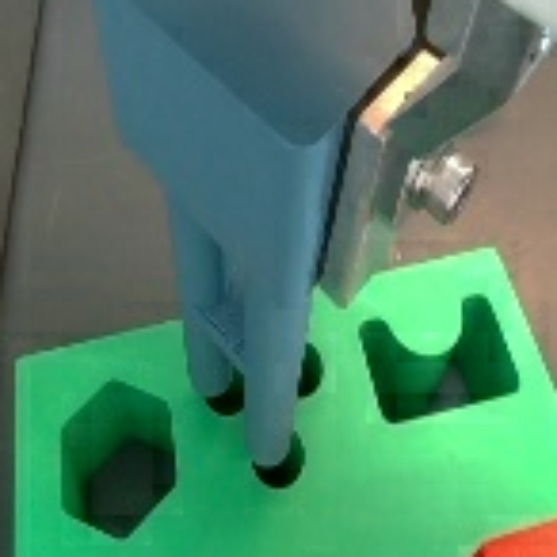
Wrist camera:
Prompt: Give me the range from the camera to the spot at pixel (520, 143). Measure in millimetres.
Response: Somewhere near 398 mm.

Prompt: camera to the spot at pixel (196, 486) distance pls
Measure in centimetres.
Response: It's 24.3 cm away.

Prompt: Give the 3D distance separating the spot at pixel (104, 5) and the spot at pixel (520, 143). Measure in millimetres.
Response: Roughly 328 mm.

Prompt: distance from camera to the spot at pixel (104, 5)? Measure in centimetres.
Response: The camera is 13.2 cm from the spot at pixel (104, 5).

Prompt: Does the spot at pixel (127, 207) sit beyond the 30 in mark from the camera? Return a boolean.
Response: false

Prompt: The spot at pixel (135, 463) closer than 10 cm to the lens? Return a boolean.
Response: false

